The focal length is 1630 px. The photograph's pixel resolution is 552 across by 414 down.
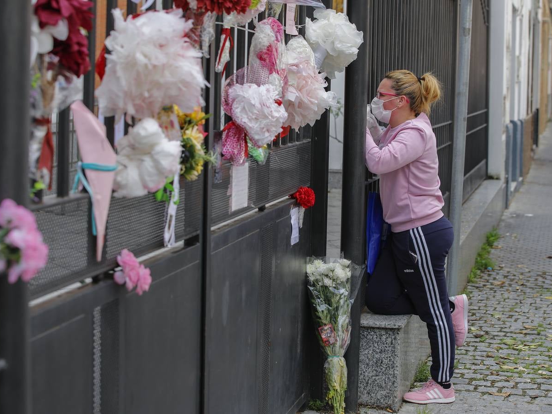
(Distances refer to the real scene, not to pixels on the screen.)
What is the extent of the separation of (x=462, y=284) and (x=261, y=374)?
8347 millimetres

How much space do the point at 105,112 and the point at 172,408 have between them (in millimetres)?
1450

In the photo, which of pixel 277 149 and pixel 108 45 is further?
pixel 277 149

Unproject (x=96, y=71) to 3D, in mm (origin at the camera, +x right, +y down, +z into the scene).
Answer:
(-482, -362, 4365)

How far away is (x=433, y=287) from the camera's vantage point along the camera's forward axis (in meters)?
8.82

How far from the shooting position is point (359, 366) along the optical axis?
8.89 metres

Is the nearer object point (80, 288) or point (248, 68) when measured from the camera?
point (80, 288)

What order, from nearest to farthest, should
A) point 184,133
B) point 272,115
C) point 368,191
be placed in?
point 184,133
point 272,115
point 368,191

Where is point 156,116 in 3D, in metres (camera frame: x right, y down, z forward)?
(-0.32, -0.24, 4.39)

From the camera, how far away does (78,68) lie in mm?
3586

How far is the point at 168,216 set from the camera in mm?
5065

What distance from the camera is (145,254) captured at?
5.03 metres

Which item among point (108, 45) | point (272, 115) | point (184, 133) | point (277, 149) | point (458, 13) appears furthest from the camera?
point (458, 13)

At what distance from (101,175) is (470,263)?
1259 cm

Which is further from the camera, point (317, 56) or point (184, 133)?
point (317, 56)

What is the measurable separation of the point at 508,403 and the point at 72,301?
5664mm

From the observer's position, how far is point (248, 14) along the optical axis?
5363 mm

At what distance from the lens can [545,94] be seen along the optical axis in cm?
6437

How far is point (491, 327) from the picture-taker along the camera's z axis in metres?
12.9

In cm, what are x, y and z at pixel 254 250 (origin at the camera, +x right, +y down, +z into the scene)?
(-9, 18, 678)

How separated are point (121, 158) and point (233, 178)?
2070 millimetres

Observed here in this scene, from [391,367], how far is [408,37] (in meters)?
3.31

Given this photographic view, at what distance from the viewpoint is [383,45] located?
9769 mm
